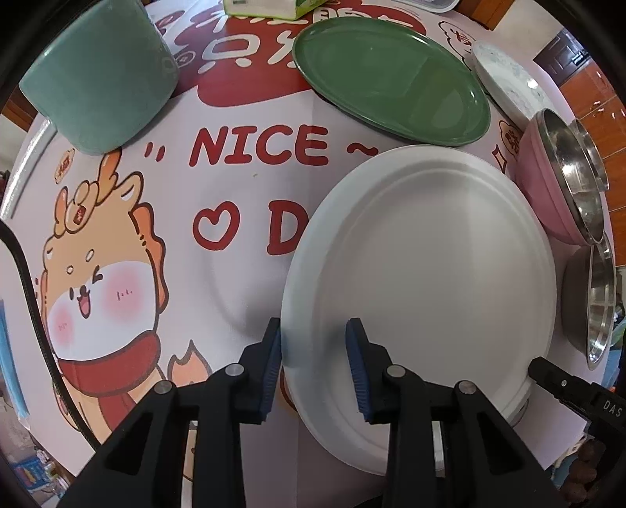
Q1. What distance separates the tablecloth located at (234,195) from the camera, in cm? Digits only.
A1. 13.5

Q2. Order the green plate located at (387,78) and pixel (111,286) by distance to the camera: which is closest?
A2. pixel (111,286)

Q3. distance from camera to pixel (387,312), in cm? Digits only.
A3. 12.9

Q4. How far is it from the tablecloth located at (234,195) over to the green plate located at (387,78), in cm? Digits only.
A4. 15.4

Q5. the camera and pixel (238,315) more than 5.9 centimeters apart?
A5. Yes

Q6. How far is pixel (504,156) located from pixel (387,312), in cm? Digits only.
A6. 19.0

